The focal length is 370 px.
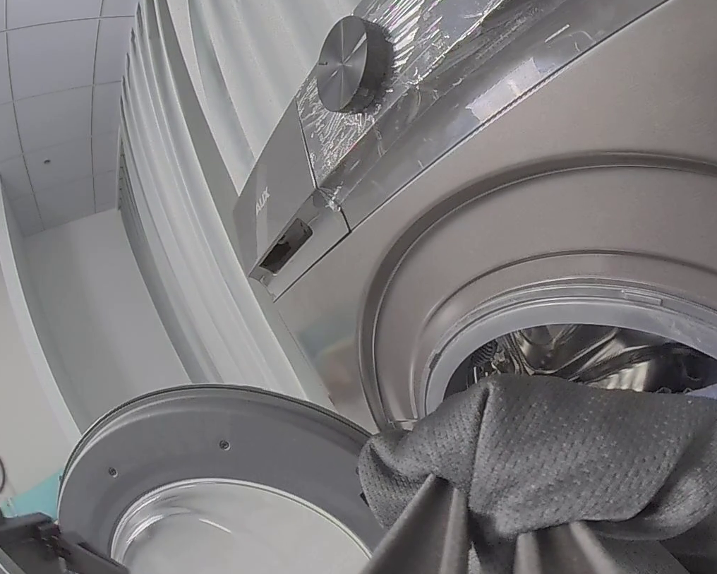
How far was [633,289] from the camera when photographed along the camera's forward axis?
0.469 ft

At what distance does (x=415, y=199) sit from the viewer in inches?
8.64

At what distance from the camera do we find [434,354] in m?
0.272

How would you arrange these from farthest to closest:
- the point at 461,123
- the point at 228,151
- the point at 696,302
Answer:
the point at 228,151
the point at 461,123
the point at 696,302

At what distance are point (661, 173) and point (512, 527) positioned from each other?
0.147 m

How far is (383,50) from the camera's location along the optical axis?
187 mm

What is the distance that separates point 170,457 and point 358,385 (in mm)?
200

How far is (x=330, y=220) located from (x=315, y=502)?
264mm

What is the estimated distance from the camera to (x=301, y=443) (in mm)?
342

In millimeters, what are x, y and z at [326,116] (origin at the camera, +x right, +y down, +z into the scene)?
(-28, -119, 251)

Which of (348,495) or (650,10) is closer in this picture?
(650,10)

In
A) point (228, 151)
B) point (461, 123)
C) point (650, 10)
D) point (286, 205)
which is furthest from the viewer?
point (228, 151)

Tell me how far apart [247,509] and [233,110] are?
1.299 metres

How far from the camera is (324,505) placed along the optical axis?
1.113 feet

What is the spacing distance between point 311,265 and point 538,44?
261mm

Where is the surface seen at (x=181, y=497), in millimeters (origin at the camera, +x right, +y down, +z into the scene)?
(-186, 203, 340)

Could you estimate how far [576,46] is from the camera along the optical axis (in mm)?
116

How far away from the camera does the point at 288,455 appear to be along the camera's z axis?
0.342 meters

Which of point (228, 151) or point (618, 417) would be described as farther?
point (228, 151)

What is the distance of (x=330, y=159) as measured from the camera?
0.254m

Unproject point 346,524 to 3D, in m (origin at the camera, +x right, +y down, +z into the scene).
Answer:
(-0.024, 0.233, 0.338)

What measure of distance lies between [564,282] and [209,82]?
1558 mm
